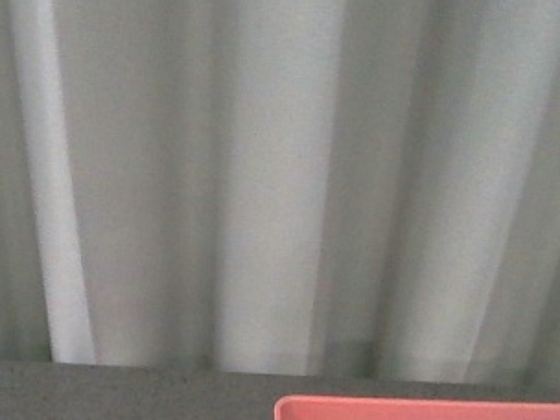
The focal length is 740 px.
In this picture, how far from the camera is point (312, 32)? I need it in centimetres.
54.1
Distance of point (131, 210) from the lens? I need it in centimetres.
60.5
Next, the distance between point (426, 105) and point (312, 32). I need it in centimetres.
12.3
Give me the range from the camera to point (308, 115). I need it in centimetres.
56.7
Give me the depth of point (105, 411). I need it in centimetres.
61.2
